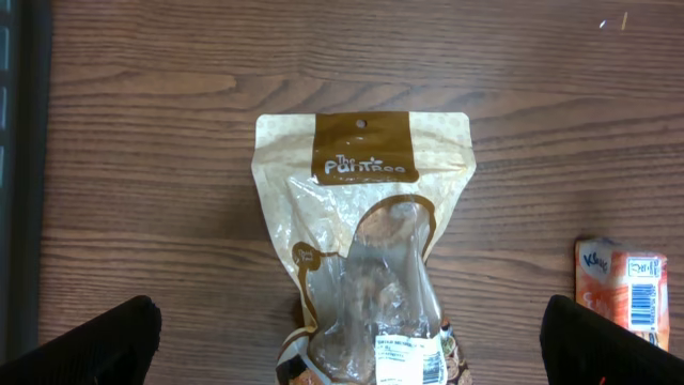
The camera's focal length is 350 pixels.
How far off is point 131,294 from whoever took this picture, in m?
~0.259 m

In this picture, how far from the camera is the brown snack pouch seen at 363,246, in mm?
~232 mm

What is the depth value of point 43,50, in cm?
~25.3 cm

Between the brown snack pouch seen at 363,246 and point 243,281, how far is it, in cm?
~9.8 cm

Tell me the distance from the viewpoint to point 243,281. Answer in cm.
~25.9 cm

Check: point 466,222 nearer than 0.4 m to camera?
yes

